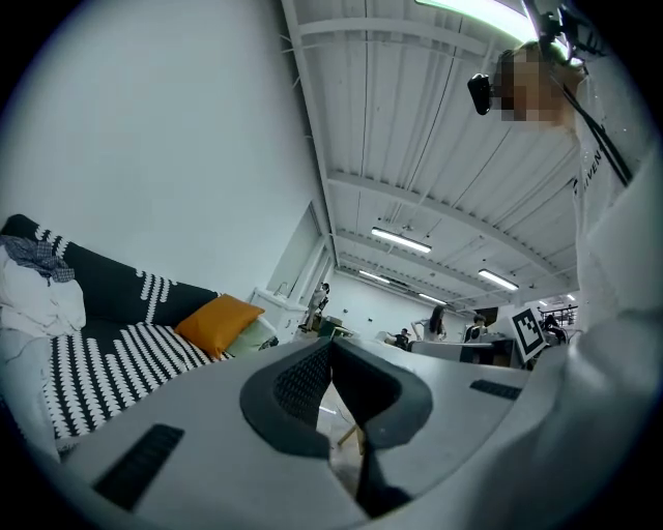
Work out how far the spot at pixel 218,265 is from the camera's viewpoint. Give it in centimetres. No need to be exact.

About 120 centimetres.

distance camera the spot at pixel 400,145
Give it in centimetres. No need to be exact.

About 149 centimetres.

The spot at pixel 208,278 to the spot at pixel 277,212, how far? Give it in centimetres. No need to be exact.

About 106 centimetres.

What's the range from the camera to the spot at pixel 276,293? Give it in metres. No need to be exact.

About 2.28 metres.

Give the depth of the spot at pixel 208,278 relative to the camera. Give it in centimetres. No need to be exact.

About 113 centimetres.

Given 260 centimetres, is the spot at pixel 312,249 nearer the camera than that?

No.

